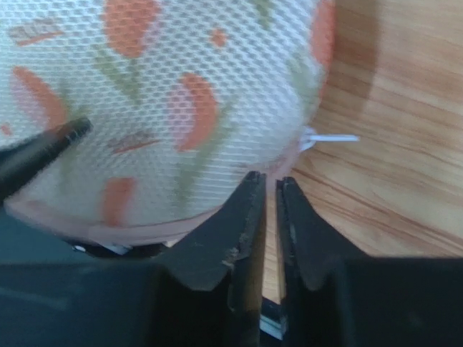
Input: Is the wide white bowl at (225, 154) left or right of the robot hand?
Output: no wide white bowl visible
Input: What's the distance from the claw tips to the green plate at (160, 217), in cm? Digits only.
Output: not in view
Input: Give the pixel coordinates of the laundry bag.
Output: (130, 36)
